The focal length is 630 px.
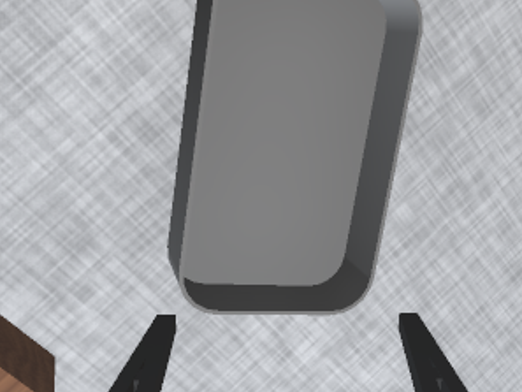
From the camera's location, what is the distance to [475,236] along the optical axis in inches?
14.15

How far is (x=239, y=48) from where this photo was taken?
0.289m

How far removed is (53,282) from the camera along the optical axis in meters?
0.296

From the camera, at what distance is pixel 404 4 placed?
282 mm

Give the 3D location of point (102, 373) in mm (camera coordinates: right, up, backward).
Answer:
(-78, -88, -316)

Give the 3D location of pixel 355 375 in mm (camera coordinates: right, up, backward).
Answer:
(55, -104, -361)

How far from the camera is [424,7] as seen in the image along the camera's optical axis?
313 mm

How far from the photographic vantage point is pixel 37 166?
281 millimetres

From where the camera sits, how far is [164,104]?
28.9cm

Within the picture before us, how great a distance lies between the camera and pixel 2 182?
0.913ft

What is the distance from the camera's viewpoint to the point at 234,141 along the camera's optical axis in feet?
0.984
